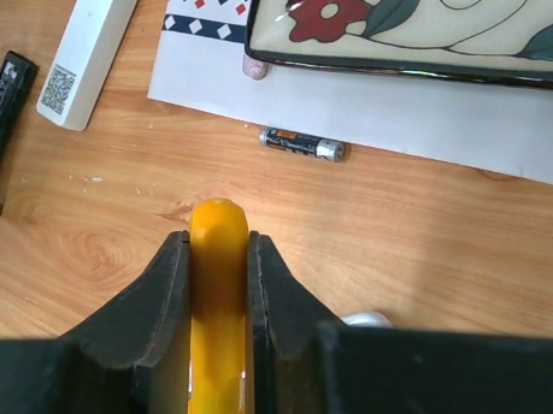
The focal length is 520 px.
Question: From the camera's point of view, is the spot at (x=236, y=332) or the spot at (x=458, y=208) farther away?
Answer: The spot at (x=458, y=208).

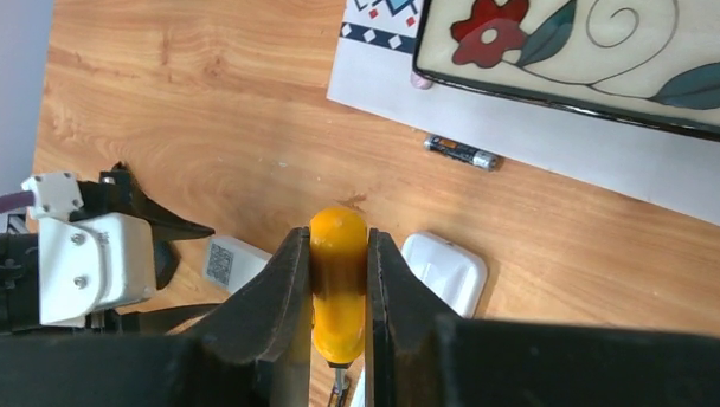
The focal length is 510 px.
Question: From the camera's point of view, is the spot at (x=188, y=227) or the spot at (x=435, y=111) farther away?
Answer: The spot at (x=188, y=227).

